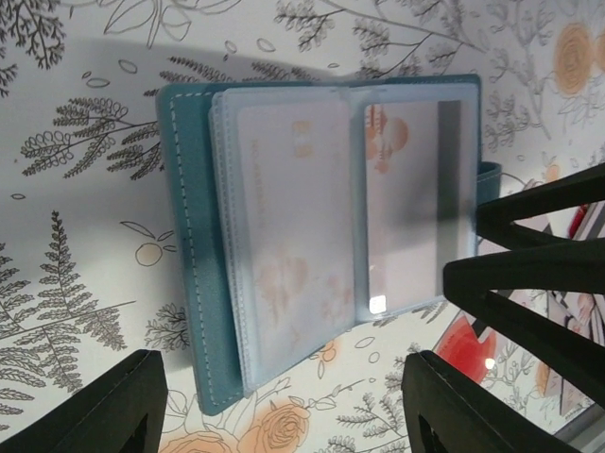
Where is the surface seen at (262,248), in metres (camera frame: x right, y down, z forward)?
(-0.013, 0.007, 0.127)

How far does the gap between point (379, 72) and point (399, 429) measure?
17.8 centimetres

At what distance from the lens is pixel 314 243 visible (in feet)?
0.48

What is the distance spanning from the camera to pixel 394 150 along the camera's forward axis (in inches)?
6.45

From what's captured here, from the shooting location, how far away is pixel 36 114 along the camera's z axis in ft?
0.35

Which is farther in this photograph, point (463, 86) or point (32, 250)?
point (463, 86)

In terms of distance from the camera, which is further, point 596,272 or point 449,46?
point 449,46

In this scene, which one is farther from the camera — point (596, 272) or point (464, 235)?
point (464, 235)

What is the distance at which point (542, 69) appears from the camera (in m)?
0.23

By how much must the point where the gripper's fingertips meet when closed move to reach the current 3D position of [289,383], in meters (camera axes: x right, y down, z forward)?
(-0.002, 0.032, 0.077)

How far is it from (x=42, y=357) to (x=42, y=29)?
0.10 metres

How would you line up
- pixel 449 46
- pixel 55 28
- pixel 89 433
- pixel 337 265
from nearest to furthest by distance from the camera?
pixel 89 433 → pixel 55 28 → pixel 337 265 → pixel 449 46

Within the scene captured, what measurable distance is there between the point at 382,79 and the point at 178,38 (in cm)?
8.2

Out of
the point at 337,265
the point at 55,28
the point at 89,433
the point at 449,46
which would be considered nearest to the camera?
the point at 89,433

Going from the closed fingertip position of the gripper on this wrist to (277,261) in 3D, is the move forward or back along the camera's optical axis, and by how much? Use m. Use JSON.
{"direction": "forward", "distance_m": 0.038}

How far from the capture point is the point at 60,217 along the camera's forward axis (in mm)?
116

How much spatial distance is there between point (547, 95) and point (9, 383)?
28.0cm

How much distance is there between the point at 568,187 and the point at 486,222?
3.4 cm

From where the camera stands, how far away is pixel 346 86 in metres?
0.15

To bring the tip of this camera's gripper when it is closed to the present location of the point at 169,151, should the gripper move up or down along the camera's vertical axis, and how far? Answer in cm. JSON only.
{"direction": "up", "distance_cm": 5.4}

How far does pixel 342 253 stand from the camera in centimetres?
15.8

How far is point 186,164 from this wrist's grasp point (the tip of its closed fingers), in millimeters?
60

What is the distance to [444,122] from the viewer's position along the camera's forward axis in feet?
0.57

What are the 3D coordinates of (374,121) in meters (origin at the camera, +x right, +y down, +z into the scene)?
(0.027, -0.040, 0.157)

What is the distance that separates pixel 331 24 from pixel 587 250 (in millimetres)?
113

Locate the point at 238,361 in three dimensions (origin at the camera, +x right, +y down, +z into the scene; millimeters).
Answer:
(-21, 44, 131)

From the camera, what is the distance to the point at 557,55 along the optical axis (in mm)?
233
